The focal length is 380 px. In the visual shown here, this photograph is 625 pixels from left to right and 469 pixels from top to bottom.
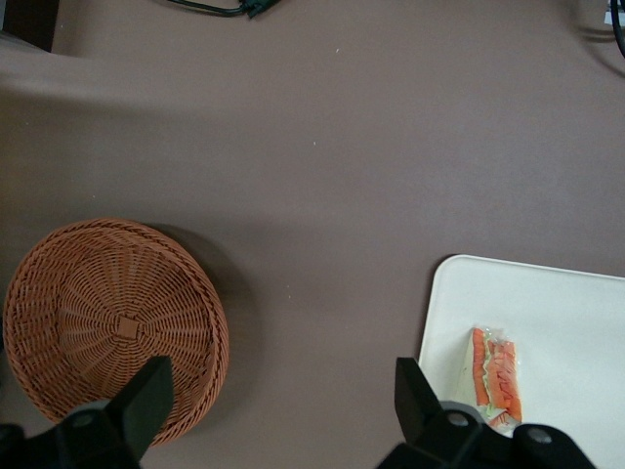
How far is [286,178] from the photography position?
0.47 meters

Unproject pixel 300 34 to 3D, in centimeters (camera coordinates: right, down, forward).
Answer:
(-1.8, -24.7, 45.5)

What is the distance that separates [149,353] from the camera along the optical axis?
0.50 m

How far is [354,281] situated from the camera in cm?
48.3

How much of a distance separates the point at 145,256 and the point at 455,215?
393 mm

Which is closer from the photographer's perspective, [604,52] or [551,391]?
[604,52]

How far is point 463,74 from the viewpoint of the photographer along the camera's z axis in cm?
44.5

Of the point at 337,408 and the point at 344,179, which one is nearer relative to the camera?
the point at 344,179

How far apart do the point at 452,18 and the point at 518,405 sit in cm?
43.3

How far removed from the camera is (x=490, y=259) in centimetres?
46.0

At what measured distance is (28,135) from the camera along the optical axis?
49.8 cm

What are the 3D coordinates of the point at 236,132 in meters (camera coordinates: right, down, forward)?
(-0.098, -0.134, 0.474)

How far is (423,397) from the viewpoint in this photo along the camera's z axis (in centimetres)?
11.5

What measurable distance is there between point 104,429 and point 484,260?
45.0 centimetres

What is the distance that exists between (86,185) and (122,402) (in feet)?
1.55

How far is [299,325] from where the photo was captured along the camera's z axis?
495 millimetres
